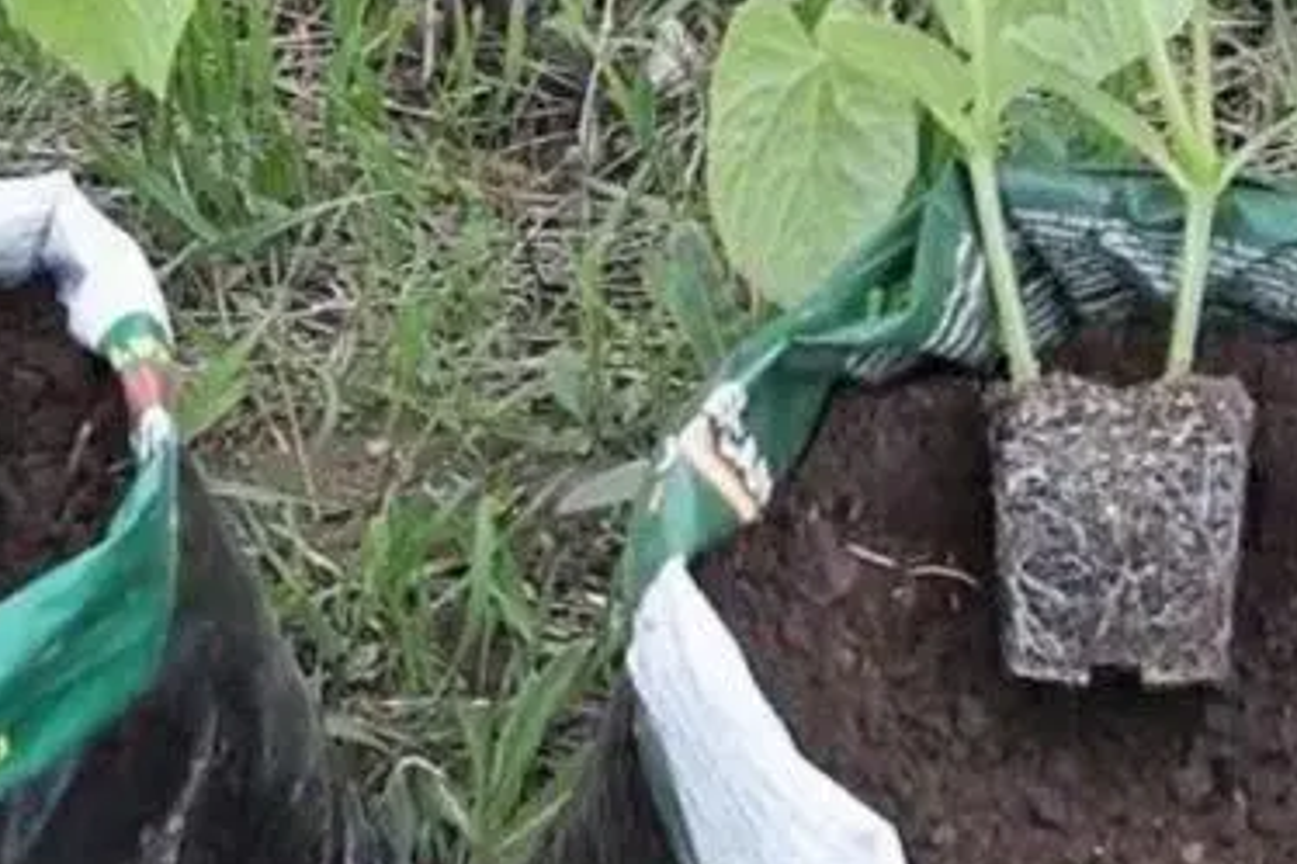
Prompt: Compute the norm of the vector from pixel column 424, row 46 to the peat pellet located at column 1118, row 525.
Options: 0.5 m | 1.0 m
Response: 0.5 m

Prompt: Of pixel column 327, row 504 and pixel column 1201, row 841, is the latter farther from the camera?
Options: No | Yes
Response: No

Prompt: Looking at this photo, is pixel column 424, row 46 or the peat pellet located at column 1118, row 525 farther from where the picture was taken?
Options: pixel column 424, row 46 | the peat pellet located at column 1118, row 525
Response: pixel column 424, row 46

Prompt: Estimate the camera's range to pixel column 872, row 126.
Options: 1.0 m | 1.5 m
Response: 1.5 m

Prompt: Measure pixel column 1201, row 841 to pixel column 872, row 126, straight line.
Options: 0.1 m | 0.2 m
Response: 0.2 m

